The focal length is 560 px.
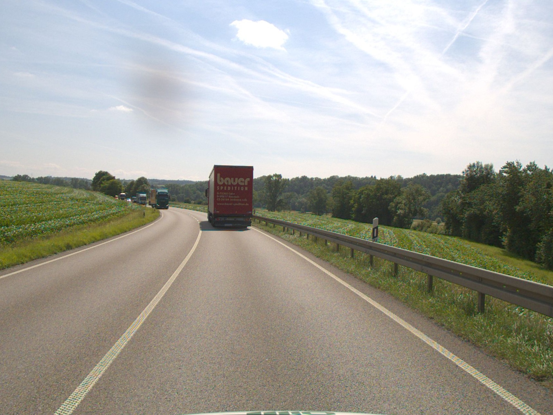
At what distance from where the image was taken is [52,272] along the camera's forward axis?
12.5 meters

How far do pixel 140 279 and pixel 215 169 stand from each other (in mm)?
24108

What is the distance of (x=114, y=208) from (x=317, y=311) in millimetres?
61389

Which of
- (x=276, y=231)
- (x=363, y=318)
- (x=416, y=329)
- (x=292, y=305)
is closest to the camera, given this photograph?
(x=416, y=329)

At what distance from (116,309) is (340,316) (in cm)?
328

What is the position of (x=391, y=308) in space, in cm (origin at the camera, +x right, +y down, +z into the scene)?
(177, 148, 867)

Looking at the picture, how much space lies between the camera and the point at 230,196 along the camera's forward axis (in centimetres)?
3524

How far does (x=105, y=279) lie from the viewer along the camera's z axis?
11420 millimetres

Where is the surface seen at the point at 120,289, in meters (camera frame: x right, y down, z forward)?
(-2.84, 1.42, 10.07)

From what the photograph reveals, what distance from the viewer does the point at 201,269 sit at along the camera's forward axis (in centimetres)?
1311

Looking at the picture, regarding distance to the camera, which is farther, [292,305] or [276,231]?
[276,231]

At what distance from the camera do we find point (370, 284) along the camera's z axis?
11318 mm

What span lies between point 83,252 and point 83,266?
4.11 metres

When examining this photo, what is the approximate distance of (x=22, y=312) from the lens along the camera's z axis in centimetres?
788

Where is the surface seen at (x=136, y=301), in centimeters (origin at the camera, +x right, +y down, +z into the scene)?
(-223, 142, 879)

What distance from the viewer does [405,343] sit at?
20.9 feet

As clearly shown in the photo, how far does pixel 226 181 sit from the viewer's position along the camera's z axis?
35.2 meters

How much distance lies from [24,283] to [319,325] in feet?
21.2

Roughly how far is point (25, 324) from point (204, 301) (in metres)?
2.81

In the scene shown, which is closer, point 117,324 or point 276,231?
point 117,324

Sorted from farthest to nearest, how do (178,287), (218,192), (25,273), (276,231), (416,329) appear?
(218,192), (276,231), (25,273), (178,287), (416,329)

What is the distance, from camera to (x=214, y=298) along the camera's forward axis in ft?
30.4

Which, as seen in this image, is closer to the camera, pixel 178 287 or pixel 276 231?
pixel 178 287
